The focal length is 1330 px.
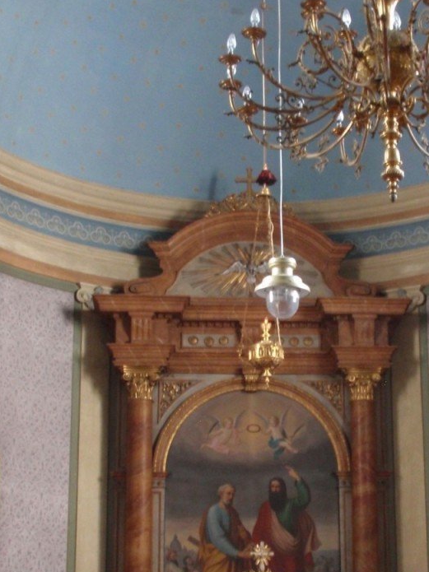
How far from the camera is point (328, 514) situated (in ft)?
42.9

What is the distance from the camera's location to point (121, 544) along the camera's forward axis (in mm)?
12939

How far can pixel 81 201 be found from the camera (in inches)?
541

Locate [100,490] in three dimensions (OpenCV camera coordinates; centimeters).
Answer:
(-113, 203, 1318)

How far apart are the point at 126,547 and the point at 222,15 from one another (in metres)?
5.45

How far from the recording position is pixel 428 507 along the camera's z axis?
13.0 metres

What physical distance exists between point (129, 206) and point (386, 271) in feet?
9.12

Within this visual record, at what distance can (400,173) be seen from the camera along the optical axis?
659 cm

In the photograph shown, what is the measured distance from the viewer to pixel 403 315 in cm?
1356

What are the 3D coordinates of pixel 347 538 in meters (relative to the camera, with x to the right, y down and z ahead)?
(1.30, 2.48, 12.93)

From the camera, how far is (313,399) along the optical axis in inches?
527

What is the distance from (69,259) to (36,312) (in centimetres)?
72

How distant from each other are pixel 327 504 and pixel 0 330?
361cm

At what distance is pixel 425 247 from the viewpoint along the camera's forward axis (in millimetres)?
13765

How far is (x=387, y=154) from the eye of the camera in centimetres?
660

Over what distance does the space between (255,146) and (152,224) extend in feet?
4.53

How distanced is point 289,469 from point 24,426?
8.67 feet

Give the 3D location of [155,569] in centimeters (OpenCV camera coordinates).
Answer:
(-57, 272, 1275)
